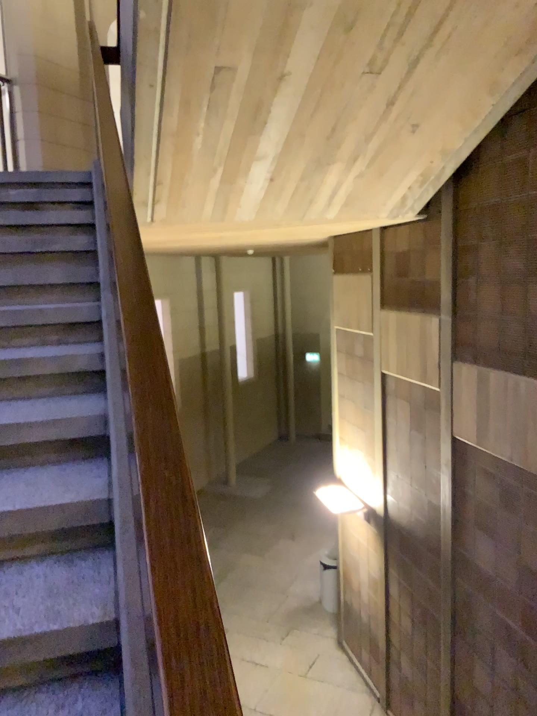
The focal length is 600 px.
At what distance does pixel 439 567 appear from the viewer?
195 inches

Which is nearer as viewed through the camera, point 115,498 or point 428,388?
point 115,498

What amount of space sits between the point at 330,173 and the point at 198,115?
3.67 ft

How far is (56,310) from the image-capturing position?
8.20ft

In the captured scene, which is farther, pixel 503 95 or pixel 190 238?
pixel 190 238

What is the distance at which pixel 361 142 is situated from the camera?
12.0 feet

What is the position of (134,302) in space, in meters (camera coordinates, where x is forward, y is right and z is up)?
(0.75, -0.17, 0.06)

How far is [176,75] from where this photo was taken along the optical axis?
291 centimetres

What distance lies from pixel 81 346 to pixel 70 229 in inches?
42.6

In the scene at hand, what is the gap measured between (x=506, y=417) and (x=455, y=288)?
3.46ft

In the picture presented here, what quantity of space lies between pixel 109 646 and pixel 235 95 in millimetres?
2661

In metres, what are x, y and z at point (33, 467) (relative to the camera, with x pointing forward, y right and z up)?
(1.80, -0.70, -0.35)

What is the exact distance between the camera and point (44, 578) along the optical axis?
4.76 feet

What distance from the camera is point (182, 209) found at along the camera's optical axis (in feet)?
13.9

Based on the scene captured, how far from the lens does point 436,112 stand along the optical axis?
11.4 feet

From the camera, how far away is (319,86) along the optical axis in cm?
314

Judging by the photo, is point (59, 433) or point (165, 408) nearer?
point (165, 408)

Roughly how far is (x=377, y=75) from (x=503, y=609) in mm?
3522

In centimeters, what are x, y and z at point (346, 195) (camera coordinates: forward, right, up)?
(438, 58, 113)

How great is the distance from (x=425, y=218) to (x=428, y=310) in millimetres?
725

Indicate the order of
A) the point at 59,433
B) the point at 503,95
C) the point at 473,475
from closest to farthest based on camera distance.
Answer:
the point at 59,433, the point at 503,95, the point at 473,475

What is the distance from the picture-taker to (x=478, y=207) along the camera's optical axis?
4.10 m

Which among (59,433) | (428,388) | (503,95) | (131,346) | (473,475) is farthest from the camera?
(428,388)
